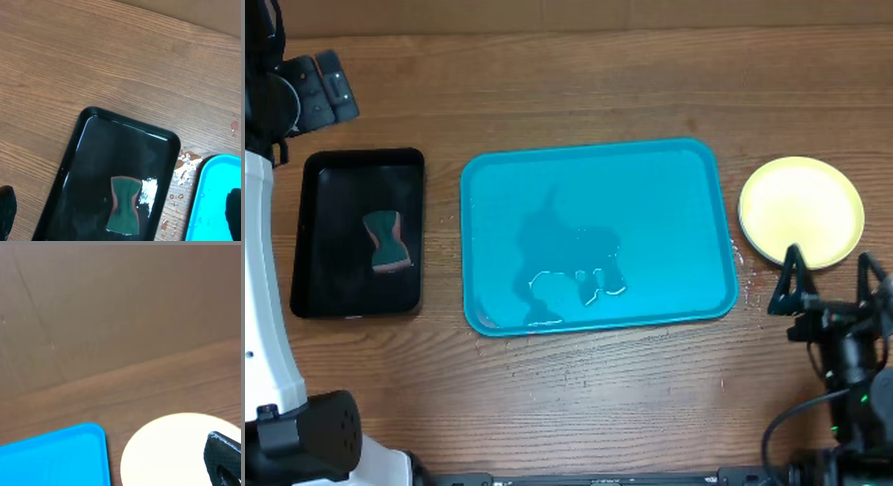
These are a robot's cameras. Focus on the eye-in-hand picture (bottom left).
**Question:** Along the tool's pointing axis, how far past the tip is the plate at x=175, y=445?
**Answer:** Around 186mm

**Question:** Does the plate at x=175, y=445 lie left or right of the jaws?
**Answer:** Right

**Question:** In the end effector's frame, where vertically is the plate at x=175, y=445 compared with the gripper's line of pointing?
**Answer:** Down: 186mm

